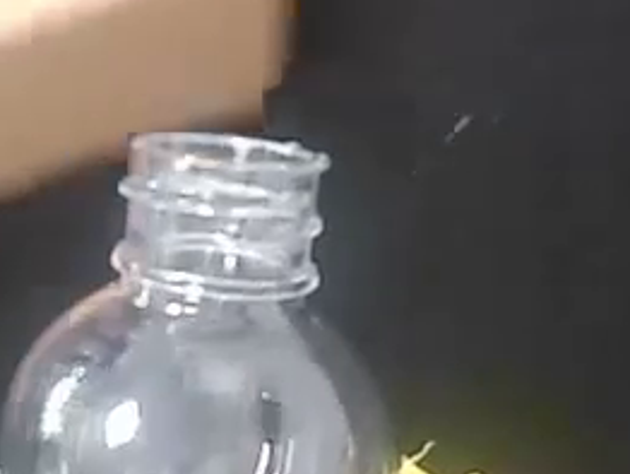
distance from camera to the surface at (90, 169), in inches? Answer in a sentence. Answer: The surface at (90, 169) sits about 9.5 in away.
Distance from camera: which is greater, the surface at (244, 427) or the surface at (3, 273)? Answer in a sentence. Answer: The surface at (3, 273) is farther.
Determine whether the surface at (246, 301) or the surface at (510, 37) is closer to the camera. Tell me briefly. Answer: Should be the surface at (246, 301).
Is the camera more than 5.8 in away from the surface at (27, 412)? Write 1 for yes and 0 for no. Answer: 0
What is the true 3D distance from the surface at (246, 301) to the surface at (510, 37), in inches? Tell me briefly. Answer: Straight line: 6.4 in.
